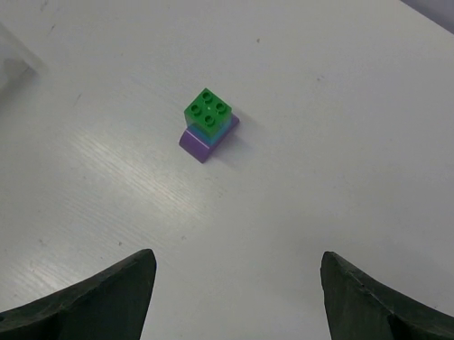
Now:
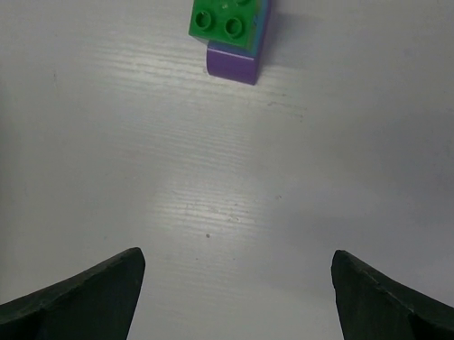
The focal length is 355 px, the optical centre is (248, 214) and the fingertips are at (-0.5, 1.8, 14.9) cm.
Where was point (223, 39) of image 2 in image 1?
[201, 123]
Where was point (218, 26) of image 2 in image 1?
[201, 116]
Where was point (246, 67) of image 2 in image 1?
[203, 149]
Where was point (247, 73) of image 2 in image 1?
[202, 154]
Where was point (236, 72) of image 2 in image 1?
[195, 150]
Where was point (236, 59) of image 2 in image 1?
[199, 144]
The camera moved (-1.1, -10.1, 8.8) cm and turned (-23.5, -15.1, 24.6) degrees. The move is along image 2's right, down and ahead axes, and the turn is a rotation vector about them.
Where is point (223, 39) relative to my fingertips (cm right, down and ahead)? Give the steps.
In image 1: (201, 123)
Lens distortion: small
Corrected for the turn = (201, 123) rotated by (23.5, 15.1, -24.6) degrees = (218, -39)
Shift in y = -39 - 39 = -78 px
Pixels from centre = -39 - 214 = -253 px
Depth = (focal length · move down - pixels from centre · move ahead) / shift = (355 · (-10.1) - (-253) · 8.8) / (-78) = (-3585.5 - (-2226.4)) / (-78) = -1359.1 / (-78) = 17.4 cm
Right of the camera = (x - centre x) · depth / focal length = (223 - 248) · 17.4 / 355 = -1.2 cm
Down from the camera = (y - centre y) · depth / focal length = (39 - 214) · 17.4 / 355 = -8.6 cm
Offset = (right, down, depth) - fingertips = (-1.2, -8.6, 17.4) - (-0.5, 1.8, 14.9) = (-0.7, -10.4, 2.5) cm
Between the fingers? no
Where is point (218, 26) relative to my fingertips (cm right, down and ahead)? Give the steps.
In image 1: (201, 116)
Lens distortion: small
Corrected for the turn = (201, 116) rotated by (23.5, 15.1, -24.6) degrees = (214, -48)
Shift in y = -48 - 26 = -74 px
Pixels from centre = -48 - 214 = -262 px
Depth = (focal length · move down - pixels from centre · move ahead) / shift = (355 · (-10.1) - (-262) · 8.8) / (-74) = (-3585.5 - (-2305.6)) / (-74) = -1279.9 / (-74) = 17.3 cm
Right of the camera = (x - centre x) · depth / focal length = (218 - 248) · 17.3 / 355 = -1.5 cm
Down from the camera = (y - centre y) · depth / focal length = (26 - 214) · 17.3 / 355 = -9.2 cm
Offset = (right, down, depth) - fingertips = (-1.5, -9.2, 17.3) - (-0.5, 1.8, 14.9) = (-1.0, -11.0, 2.4) cm
Between the fingers? no
